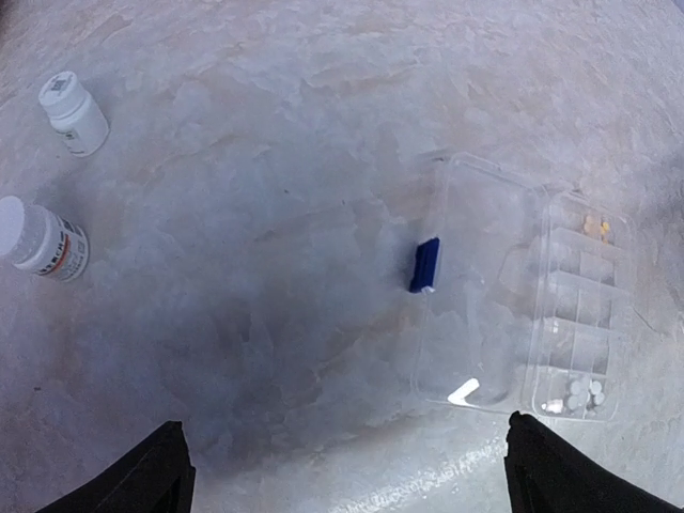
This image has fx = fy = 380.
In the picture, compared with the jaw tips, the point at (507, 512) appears lower.
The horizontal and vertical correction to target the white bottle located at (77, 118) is 14.8 centimeters left and 8.4 centimeters up.
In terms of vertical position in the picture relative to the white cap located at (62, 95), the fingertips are further down.
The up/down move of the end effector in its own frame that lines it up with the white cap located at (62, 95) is 9.8 centimeters up.
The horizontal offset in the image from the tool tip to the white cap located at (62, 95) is 14.9 centimeters left.
